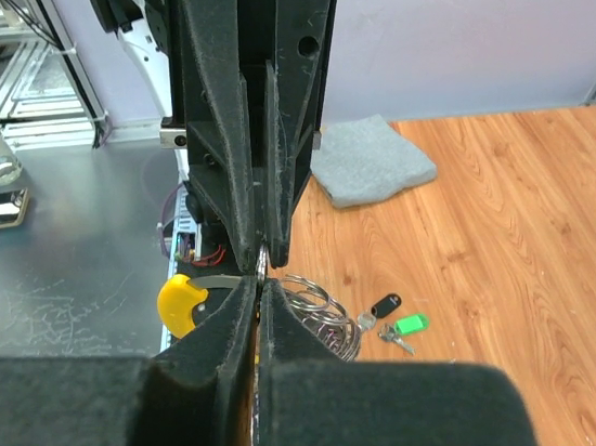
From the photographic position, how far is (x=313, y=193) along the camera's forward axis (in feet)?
2.368

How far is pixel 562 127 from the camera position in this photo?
2.682 ft

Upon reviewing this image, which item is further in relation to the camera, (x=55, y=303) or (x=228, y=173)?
(x=55, y=303)

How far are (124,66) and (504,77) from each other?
28.73 inches

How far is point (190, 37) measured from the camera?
0.166 metres

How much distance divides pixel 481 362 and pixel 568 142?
1.591 ft

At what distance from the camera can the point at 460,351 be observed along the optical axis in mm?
547

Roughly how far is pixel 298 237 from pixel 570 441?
0.422m

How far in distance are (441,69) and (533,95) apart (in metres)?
0.225

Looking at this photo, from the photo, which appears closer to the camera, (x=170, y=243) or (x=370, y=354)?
(x=370, y=354)

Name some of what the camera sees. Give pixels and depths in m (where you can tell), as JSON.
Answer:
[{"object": "black-tagged key", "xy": [384, 304], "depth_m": 0.586}, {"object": "grey cloth", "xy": [371, 160], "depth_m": 0.735}, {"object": "coil", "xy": [323, 314]}, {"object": "green-tagged key", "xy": [409, 325], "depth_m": 0.566}]

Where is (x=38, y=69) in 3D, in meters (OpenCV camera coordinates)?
(-0.626, -0.370, 0.988)

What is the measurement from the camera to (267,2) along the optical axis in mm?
166

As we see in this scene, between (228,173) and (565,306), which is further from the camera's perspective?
(565,306)

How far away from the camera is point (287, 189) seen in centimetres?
14.9

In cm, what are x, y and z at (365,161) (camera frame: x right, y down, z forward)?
(11.6, -10.5, 73.4)

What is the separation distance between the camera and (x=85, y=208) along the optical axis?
0.709m

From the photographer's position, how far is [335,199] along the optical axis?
0.684 m
